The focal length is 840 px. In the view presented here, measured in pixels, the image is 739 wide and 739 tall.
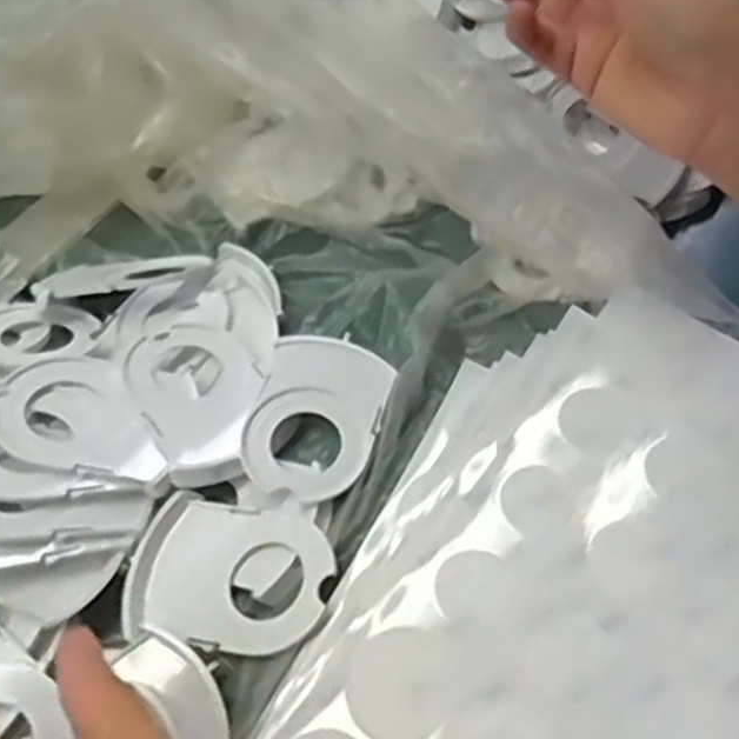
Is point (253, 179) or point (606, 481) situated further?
point (253, 179)

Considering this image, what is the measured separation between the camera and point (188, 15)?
41.5 cm

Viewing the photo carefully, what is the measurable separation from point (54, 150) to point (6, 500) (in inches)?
7.02

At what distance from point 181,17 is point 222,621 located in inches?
10.96

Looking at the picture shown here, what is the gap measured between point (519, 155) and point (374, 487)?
16.0 cm

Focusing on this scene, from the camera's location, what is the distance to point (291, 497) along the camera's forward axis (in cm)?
36.4

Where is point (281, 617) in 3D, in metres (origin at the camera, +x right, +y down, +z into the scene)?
(-0.031, 0.095, 0.344)

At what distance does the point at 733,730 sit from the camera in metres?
0.287

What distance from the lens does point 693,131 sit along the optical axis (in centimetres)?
28.6

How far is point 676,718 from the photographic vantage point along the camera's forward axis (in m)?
0.294

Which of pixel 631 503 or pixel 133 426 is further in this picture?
pixel 133 426

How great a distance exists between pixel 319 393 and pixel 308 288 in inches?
2.77

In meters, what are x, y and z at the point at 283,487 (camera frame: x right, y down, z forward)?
(-0.033, 0.048, 0.365)

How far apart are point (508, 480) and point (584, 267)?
101 mm

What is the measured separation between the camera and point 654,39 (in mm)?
282

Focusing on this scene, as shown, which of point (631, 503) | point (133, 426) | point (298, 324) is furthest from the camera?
point (298, 324)

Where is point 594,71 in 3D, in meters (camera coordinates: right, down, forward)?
(0.092, -0.122, 0.326)

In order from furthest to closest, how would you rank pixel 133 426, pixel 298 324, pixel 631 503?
pixel 298 324
pixel 133 426
pixel 631 503

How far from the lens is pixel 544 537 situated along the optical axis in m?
0.338

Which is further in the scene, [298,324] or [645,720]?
[298,324]

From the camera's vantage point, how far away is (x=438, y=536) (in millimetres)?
346

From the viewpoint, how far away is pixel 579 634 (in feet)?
1.032

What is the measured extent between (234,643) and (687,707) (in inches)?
6.67
